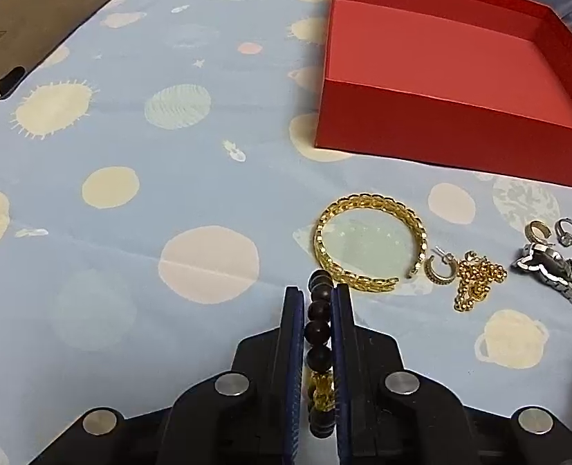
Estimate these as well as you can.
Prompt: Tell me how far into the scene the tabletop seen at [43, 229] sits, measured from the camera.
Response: About 20.8 cm

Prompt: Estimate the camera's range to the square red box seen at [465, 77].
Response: About 32.3 cm

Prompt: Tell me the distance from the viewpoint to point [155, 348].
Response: About 17.7 cm

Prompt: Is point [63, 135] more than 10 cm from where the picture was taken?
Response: Yep

